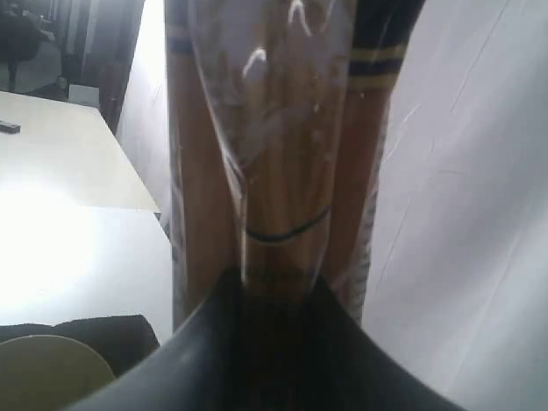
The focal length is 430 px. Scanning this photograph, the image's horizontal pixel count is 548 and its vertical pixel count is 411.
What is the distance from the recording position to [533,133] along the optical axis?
448mm

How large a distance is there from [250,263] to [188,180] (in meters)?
0.03

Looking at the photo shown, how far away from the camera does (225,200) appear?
0.10 m

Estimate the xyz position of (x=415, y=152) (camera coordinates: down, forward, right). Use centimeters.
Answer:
(-7.1, 57.8, 18.9)

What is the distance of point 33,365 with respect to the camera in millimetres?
254

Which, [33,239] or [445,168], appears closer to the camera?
[445,168]

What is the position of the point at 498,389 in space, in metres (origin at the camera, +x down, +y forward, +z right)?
(0.187, 0.453, 0.229)

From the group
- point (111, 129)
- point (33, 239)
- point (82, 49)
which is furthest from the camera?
point (82, 49)

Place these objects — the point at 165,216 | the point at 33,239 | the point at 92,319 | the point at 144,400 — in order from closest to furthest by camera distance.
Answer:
the point at 144,400, the point at 92,319, the point at 33,239, the point at 165,216

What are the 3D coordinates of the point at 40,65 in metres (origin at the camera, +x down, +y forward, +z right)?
(-0.967, 2.961, -1.605)

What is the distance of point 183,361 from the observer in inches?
2.90

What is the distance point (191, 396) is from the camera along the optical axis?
0.06 meters

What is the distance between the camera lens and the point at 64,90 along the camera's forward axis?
3069 mm

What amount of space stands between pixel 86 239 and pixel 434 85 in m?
0.85

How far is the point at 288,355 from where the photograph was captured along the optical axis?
0.10 metres

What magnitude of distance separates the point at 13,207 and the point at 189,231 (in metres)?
1.17

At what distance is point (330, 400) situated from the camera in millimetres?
68

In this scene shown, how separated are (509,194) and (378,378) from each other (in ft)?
1.51

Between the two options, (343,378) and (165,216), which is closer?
(343,378)

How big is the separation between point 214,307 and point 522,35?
510 millimetres

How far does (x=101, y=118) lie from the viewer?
7.730 ft

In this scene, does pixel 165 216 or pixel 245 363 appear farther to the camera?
pixel 165 216

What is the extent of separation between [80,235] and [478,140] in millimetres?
912
